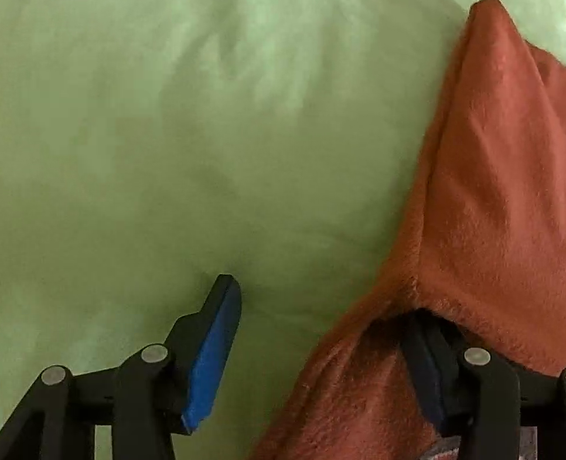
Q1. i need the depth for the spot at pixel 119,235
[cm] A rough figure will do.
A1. around 11 centimeters

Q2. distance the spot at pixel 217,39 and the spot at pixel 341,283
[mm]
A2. around 108 millimeters

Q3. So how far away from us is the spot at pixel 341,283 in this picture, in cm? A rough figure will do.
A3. around 12 centimeters

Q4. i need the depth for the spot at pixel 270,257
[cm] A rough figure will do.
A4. around 12 centimeters

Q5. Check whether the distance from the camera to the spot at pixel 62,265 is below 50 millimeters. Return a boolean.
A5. false

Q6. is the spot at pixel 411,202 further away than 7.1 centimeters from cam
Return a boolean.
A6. true

